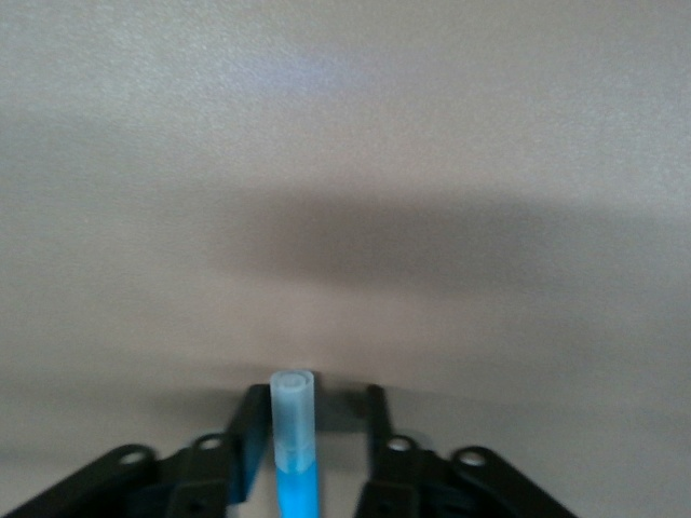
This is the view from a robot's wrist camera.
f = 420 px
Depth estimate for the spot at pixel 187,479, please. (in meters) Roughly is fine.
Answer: 0.10
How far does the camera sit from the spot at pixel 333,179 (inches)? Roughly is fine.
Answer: 5
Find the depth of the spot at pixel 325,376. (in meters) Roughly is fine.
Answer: 0.15
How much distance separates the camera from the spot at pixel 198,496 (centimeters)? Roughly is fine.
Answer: 9
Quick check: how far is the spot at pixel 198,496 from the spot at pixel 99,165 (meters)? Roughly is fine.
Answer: 0.10
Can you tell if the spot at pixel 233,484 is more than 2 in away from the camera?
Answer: yep
